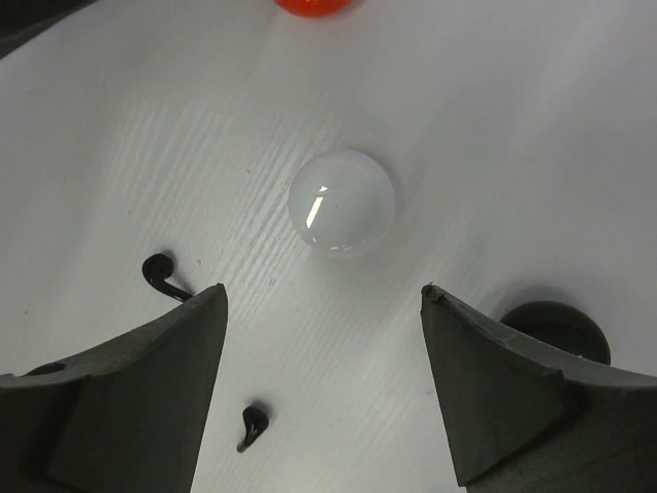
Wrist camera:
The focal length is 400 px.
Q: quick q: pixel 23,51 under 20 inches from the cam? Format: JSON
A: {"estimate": true}
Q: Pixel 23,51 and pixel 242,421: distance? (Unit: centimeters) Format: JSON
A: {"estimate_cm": 23.9}
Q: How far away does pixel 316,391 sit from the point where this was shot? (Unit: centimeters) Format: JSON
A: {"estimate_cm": 21.9}
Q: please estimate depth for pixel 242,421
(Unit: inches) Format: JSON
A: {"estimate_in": 9.1}
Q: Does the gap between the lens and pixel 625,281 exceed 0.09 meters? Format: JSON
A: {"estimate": true}
